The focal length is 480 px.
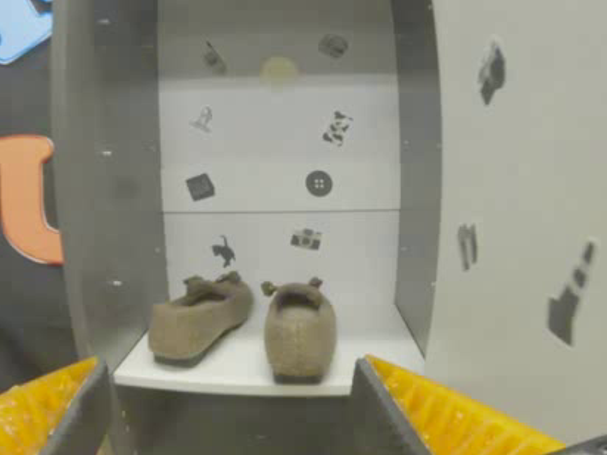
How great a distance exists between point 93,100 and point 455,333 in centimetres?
46.7

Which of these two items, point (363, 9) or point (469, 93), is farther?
point (363, 9)

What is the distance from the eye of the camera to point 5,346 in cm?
88.8

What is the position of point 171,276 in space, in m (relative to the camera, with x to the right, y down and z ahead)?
(-0.202, 0.089, 0.715)

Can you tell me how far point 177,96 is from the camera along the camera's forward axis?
67.1cm

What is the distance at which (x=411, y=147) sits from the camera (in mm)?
618

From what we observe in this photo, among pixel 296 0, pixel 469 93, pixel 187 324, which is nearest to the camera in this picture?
pixel 469 93

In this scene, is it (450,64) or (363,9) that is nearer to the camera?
(450,64)

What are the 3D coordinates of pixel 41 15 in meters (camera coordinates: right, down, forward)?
(-0.536, -0.506, 0.787)

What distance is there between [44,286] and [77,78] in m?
0.633

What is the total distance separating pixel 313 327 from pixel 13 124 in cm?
77.6

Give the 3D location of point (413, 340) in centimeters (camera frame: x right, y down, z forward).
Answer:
(14.6, 17.0, 59.5)

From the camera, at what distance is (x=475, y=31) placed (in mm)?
349

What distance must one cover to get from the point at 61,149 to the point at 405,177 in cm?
45.4

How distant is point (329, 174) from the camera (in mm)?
696

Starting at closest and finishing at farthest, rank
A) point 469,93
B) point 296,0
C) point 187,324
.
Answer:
point 469,93
point 187,324
point 296,0

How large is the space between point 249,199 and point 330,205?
120 millimetres

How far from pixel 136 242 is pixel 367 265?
0.342 m

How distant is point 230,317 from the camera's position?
586mm

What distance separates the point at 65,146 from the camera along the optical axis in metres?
0.417

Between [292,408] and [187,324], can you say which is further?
[292,408]

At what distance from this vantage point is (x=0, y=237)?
0.856 m

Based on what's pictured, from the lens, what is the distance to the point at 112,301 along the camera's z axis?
1.695 ft
